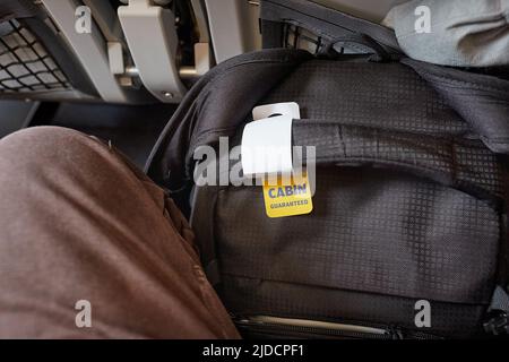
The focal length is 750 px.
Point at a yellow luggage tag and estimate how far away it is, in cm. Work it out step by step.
Location: (287, 197)
Edges: (265, 200), (310, 192)
Size in the image = √((310 − 265)² + (200 − 192)²) = 46 px
Real size ≈ 5.0 cm
Distance = focal length × real size / size in the image = 750 × 5.0 / 46 = 81.5 cm
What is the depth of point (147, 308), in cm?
69.6
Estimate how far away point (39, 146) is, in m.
0.769
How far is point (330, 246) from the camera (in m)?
0.825
